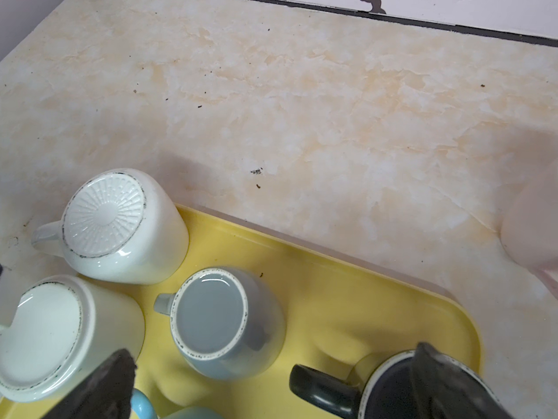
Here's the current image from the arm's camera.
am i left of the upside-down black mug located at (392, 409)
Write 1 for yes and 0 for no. 1
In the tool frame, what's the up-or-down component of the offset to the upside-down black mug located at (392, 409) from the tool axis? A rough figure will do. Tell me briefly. 8 cm down.
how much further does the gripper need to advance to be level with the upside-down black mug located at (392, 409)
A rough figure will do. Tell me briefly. 3 cm from the fingertips.
